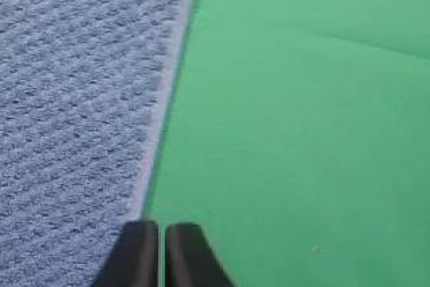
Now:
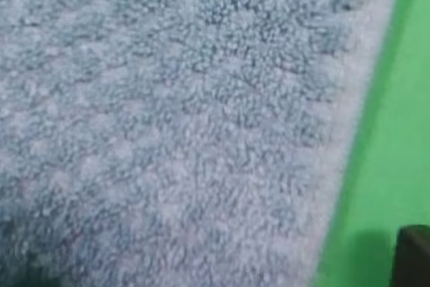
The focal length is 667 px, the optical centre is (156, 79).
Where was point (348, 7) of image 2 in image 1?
out of view
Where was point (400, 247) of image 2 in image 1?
on the gripper
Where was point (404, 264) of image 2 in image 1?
on the gripper
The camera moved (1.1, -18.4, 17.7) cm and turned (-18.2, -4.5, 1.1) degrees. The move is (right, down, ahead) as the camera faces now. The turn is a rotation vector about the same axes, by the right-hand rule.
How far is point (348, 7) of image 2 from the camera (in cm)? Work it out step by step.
Match in image 1: out of view, so can't triangulate
Depth by eye: about 13.1 cm
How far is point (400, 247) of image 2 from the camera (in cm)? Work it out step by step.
Match in image 1: it moves with the camera, so can't triangulate
Depth by eye: about 11.5 cm
